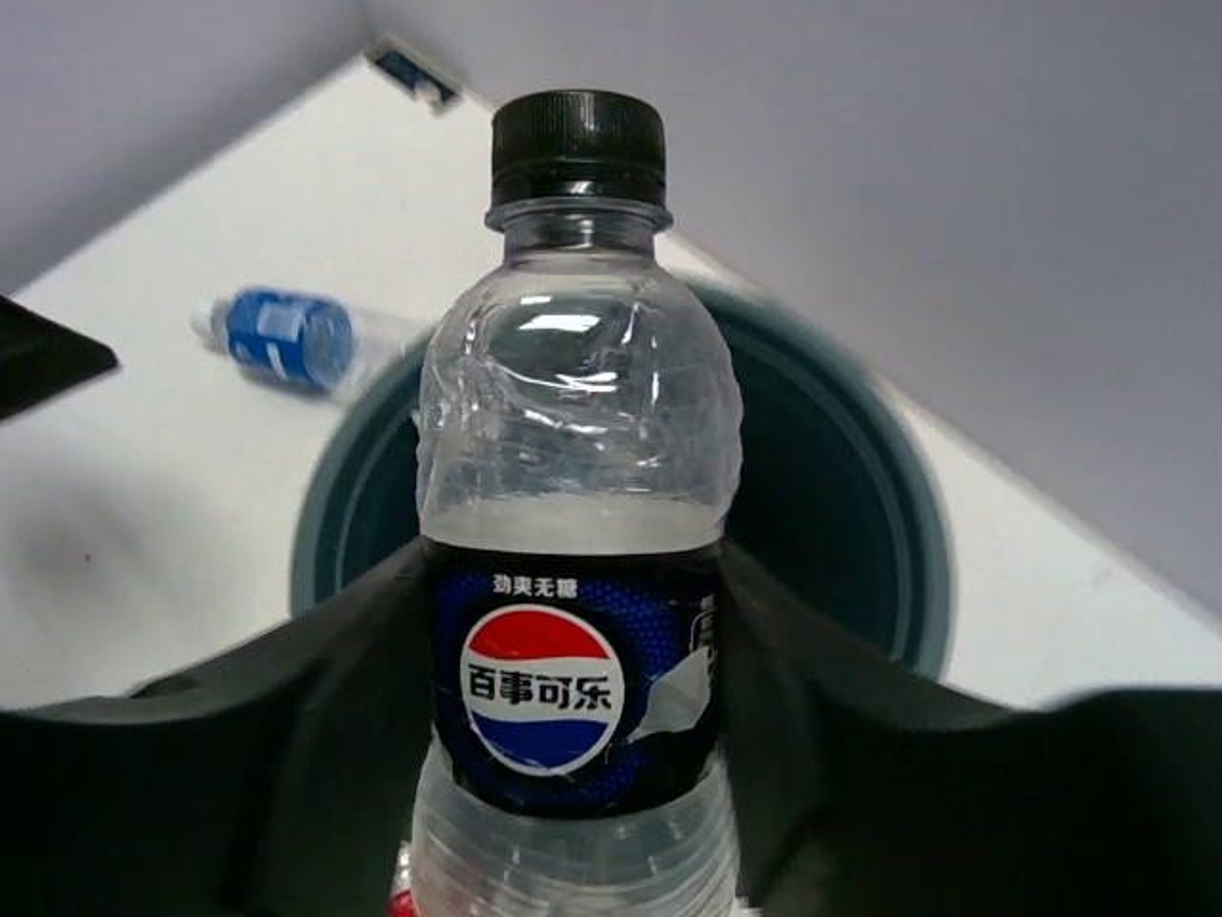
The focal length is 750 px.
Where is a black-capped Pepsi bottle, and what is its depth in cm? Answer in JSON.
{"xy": [583, 405], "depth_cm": 11.9}
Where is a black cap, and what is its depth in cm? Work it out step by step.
Position in the image: (566, 142)
Endpoints: (492, 147), (664, 151)
Size in pixels = √((664 - 492)² + (151 - 147)²) = 172 px
Real size ≈ 3.0 cm
Depth = focal length × real size / size in pixels = 750 × 3.0 / 172 = 13.1 cm
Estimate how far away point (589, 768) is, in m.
0.116
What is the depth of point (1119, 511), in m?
0.477
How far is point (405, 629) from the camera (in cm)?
11.1
